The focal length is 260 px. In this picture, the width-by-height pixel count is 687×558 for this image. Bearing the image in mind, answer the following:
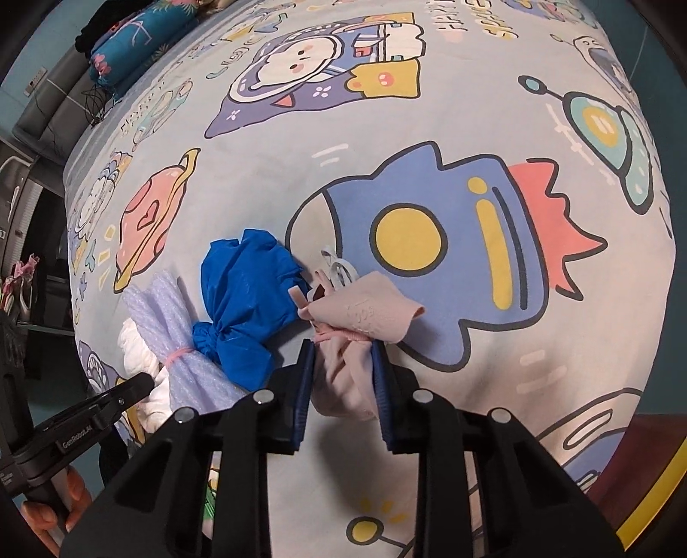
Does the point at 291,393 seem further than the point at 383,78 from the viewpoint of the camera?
No

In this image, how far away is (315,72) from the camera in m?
0.224

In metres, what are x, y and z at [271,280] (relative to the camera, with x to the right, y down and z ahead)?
(-0.039, 0.001, 0.142)

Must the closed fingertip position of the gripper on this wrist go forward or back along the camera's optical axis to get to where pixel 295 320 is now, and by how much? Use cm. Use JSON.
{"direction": "forward", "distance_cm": 2.4}

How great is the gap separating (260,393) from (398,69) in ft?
0.913

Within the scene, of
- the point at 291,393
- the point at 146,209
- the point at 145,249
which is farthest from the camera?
the point at 146,209

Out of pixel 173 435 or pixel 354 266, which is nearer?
pixel 173 435

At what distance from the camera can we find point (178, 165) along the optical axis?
25.0 cm

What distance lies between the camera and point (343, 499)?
116 millimetres

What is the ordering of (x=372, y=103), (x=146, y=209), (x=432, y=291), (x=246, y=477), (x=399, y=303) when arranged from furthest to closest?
(x=146, y=209) → (x=372, y=103) → (x=432, y=291) → (x=399, y=303) → (x=246, y=477)

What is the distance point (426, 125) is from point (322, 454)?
0.232 meters

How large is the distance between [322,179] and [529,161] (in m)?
0.151

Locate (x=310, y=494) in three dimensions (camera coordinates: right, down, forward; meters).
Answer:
(-0.020, 0.133, 0.122)

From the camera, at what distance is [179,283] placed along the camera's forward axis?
7.59 inches

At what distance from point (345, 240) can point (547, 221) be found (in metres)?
0.131

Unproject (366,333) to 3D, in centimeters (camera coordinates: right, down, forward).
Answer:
(0.9, 2.2, 10.6)

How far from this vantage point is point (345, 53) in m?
0.222

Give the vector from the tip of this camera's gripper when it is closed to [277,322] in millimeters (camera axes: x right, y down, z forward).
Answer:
(-37, -13, 9)

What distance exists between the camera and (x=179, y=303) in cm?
17.1

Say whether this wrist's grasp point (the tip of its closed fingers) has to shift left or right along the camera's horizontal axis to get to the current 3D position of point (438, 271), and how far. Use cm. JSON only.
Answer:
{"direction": "right", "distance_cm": 5.1}

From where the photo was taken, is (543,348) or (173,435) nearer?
(173,435)

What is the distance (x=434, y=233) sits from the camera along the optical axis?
0.147 meters

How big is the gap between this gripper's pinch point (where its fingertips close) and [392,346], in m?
0.026

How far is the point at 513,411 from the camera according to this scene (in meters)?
0.106

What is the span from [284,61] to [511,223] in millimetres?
332

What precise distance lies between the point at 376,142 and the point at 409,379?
6.43 inches

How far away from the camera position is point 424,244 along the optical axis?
0.147 metres
